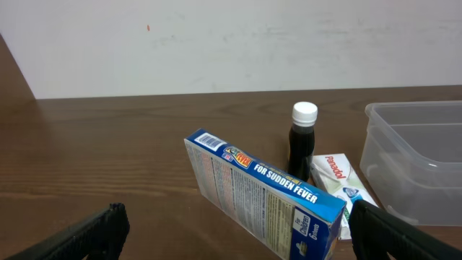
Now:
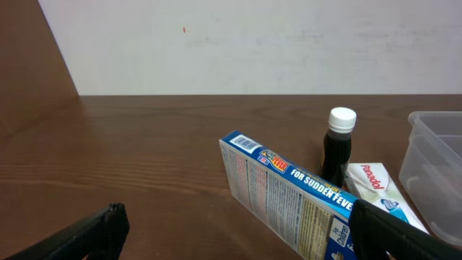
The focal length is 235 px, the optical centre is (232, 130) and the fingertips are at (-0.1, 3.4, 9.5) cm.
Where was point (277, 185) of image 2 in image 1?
[242, 180]
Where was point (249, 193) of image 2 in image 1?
[217, 191]
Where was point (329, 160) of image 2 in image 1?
[294, 154]
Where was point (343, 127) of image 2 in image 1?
[306, 121]
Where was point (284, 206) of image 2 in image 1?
[250, 201]
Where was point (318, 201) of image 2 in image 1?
[280, 194]
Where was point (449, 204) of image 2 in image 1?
[401, 187]
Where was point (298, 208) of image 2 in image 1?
[263, 202]
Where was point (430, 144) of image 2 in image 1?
[384, 134]
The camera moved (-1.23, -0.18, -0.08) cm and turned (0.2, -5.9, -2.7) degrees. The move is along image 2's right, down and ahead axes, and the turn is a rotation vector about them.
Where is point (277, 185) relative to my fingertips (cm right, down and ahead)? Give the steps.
Match in image 1: (242, 180)
Lens distortion: small
Corrected for the turn = (242, 180) rotated by (-0.2, 5.9, 2.7) degrees = (264, 182)
Parallax in x = 264 - 277 = -13 px
Pixels from centre = 264 - 232 = 32 px
Depth = (focal length * move right - pixels from centre * move ahead) / parallax = (235 * (-1.23) - 32 * (-0.08)) / (-13) = (-289.05 - (-2.56)) / (-13) = -286.49 / (-13) = 22.0 cm
Right of the camera = (x - centre x) * depth / focal length = (277 - 232) * 22.0 / 235 = 4.2 cm
Down from the camera = (y - centre y) * depth / focal length = (185 - 130) * 22.0 / 235 = 5.1 cm
From the fingertips = (right, down, depth) - fingertips = (4.2, 5.1, 22.0) - (-0.1, 3.4, 9.5) = (4.3, 1.7, 12.5) cm
Between the fingers? no
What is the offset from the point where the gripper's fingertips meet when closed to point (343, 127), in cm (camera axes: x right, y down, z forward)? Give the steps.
Match in image 1: (306, 121)
Lens distortion: small
Corrected for the turn = (306, 121) rotated by (-0.2, 5.9, 2.7) degrees = (334, 126)
Parallax in x = 334 - 343 = -9 px, too small to triangulate
Estimated depth: about 27.5 cm
Right of the camera = (x - centre x) * depth / focal length = (343 - 232) * 27.5 / 235 = 13.0 cm
Down from the camera = (y - centre y) * depth / focal length = (127 - 130) * 27.5 / 235 = -0.4 cm
From the fingertips = (right, down, depth) - fingertips = (13.0, -0.4, 27.5) - (-0.1, 3.4, 9.5) = (13.1, -3.8, 18.0) cm
Between the fingers? no
